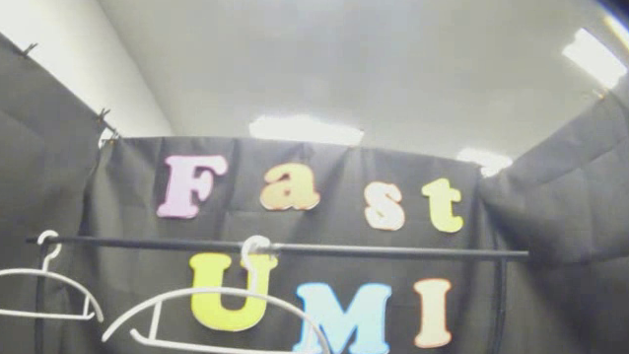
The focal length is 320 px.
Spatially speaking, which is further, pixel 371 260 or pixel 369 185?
pixel 369 185

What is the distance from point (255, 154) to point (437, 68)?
1.78 meters

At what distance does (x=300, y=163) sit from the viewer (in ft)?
4.70

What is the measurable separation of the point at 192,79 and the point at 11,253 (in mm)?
2148

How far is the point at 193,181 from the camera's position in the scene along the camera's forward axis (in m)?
1.29

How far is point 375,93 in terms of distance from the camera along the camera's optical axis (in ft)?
8.45

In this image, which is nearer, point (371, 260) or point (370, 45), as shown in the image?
point (371, 260)

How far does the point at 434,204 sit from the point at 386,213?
0.25m

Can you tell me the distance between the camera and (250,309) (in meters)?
0.99

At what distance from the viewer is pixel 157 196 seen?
1.22 m

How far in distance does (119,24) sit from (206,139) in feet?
4.83

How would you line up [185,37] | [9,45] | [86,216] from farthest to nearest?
[185,37], [86,216], [9,45]

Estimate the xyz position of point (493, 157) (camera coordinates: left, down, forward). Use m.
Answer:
(-1.998, -0.364, 3.108)

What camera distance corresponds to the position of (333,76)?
2464mm

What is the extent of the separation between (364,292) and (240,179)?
735 mm

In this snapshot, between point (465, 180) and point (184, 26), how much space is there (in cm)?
209.5

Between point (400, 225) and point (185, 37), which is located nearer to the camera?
point (400, 225)

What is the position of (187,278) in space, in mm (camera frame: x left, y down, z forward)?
(455, 414, 1019)

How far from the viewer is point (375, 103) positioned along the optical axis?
105.19 inches

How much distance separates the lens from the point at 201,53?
7.207 feet

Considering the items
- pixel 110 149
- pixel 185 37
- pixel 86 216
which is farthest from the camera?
pixel 185 37

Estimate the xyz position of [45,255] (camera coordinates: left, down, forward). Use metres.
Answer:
(0.545, 0.157, 0.454)

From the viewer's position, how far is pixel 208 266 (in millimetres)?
1054
